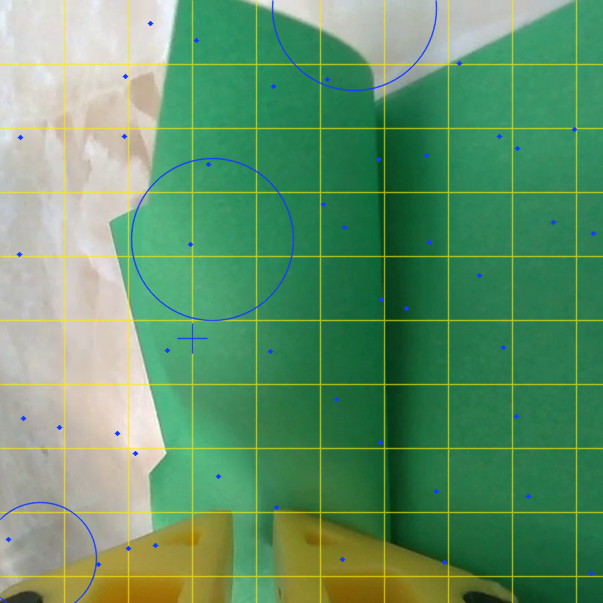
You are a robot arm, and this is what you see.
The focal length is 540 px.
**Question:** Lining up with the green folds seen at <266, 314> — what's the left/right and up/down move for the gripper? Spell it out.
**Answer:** zero centimetres right; four centimetres up

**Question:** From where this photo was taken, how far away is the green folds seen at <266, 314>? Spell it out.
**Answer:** seven centimetres

